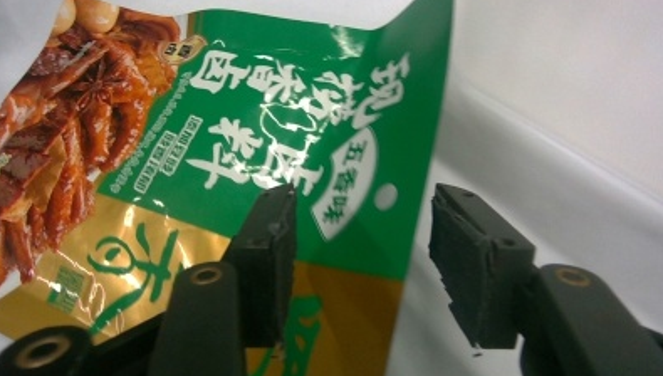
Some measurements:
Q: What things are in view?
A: A green and gold food packet, two black gripper fingers and a white surface are in view.
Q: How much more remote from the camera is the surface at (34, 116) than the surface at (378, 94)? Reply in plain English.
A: Roughly 4.0 centimeters farther from the camera.
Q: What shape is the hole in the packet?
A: The hole in the packet is round.
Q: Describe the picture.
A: A black two-fingered gripper is positioned over the edge of a shiny green and gold food packet with Chinese writing and a picture of braised food, against a white background.
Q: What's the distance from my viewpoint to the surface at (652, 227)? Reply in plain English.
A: About 12.0 centimeters from the camera.
